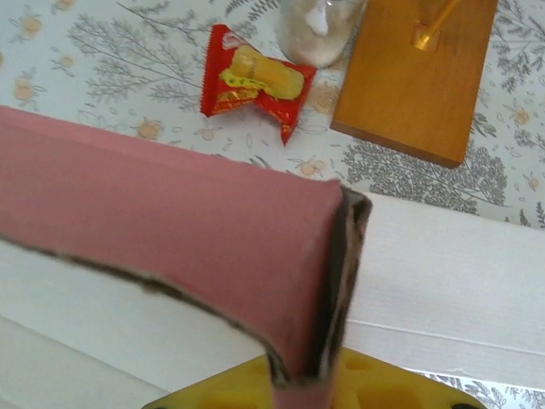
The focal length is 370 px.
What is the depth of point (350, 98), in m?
0.32
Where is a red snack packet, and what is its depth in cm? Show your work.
Location: (241, 77)
Edge pixels: (206, 67), (304, 102)
Size in pixels = √((304 - 206)² + (102 - 67)²) = 104 px
Physical size ≈ 8.4 cm
Distance from the camera = focal length · physical size / size in pixels = 370 · 8.4 / 104 = 29.9 cm
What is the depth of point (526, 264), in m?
0.30
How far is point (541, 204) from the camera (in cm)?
34.4
